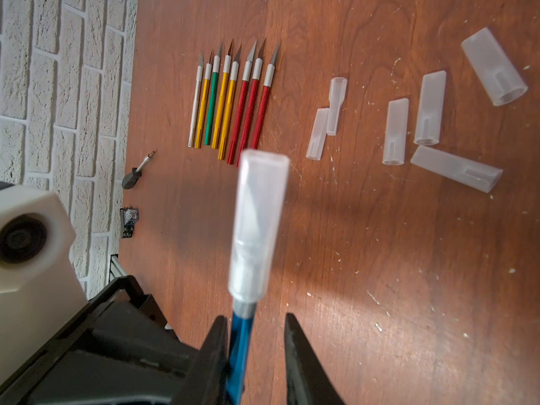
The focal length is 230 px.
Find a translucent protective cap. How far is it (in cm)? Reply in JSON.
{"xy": [505, 86], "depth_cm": 11.8}
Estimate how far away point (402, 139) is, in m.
0.15
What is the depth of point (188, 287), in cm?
34.6
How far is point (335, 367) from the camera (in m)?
0.18
